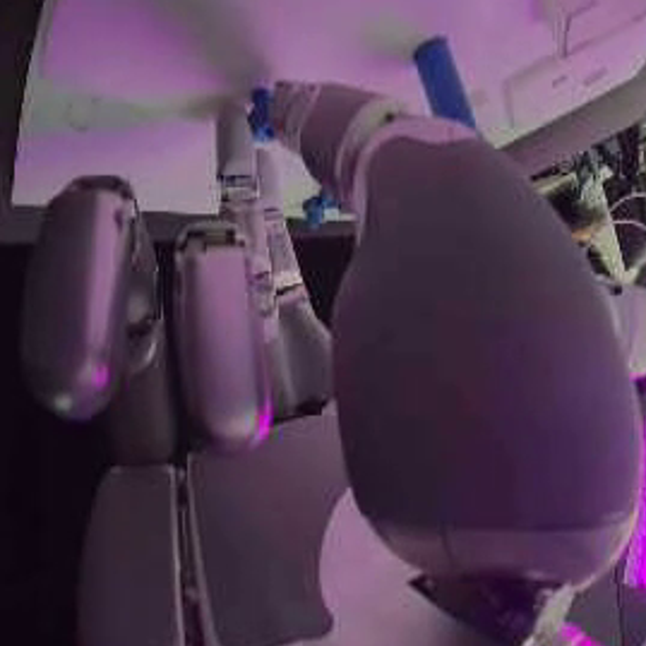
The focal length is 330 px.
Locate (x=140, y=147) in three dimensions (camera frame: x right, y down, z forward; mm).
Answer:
(-93, -64, 137)

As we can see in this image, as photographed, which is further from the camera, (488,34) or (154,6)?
(488,34)

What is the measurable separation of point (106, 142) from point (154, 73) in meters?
0.05

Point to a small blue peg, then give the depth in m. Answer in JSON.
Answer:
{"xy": [445, 82], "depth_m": 0.100}

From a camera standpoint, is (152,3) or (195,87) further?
(195,87)

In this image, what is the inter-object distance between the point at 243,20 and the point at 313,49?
3.1 cm

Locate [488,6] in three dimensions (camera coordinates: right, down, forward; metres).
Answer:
(0.069, -0.102, 0.094)

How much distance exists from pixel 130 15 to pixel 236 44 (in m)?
0.04

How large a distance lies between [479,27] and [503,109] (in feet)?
0.40

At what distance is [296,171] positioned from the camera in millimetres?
222

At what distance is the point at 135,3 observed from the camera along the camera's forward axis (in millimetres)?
65

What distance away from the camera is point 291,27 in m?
0.09

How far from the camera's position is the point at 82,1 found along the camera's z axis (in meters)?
0.06

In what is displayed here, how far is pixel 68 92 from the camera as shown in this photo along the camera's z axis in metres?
0.09

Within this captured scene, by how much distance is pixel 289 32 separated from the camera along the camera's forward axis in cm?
9.3

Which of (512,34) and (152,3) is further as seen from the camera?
(512,34)

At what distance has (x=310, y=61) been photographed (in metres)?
0.11

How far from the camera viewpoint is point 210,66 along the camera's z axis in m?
0.10
